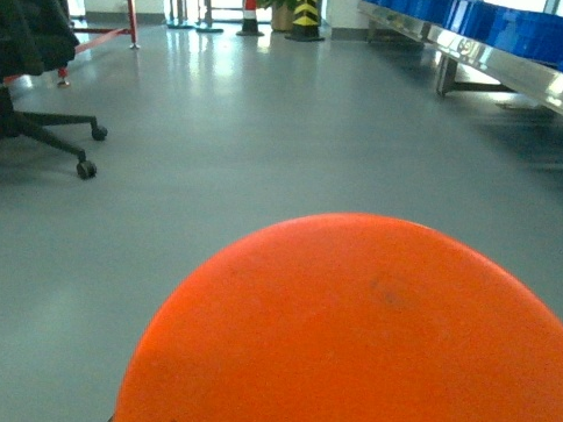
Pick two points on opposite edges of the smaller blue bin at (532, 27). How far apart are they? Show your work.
Actual size ≈ 16.0 cm
Endpoints: (525, 57), (537, 11)
Apparent size = √((537 − 525)² + (57 − 11)²) = 48 px
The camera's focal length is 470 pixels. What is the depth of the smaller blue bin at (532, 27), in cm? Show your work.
Depth = focal length × actual size / apparent size = 470 × 16.0 / 48 = 156.7 cm
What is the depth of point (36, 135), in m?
1.59
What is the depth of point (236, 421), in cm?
7.4
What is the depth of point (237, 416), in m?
0.07
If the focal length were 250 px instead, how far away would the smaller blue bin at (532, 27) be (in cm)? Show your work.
Depth = focal length × actual size / apparent size = 250 × 16.0 / 48 = 83.3 cm
